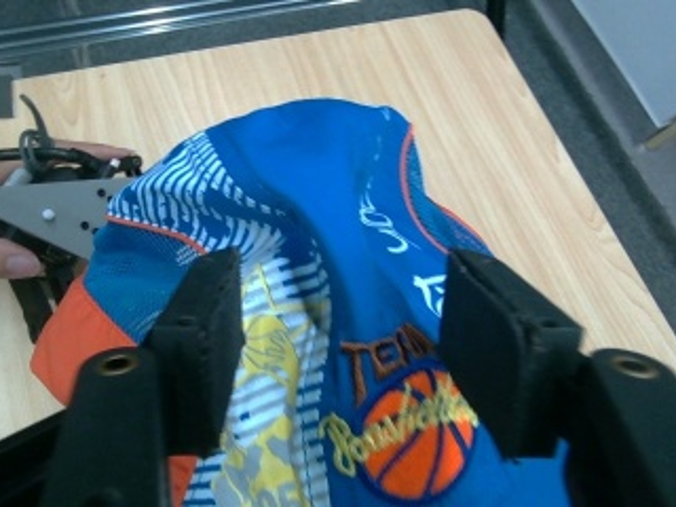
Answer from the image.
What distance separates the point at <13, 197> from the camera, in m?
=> About 0.224 m.
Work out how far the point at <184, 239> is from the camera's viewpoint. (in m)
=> I'd estimate 0.152 m.
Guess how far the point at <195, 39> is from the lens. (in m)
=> Estimated at 1.222 m.
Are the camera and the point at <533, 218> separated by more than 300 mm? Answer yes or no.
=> Yes
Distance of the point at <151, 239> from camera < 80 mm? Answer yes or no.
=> No
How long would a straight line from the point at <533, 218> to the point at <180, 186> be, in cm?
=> I get 41.1 cm.
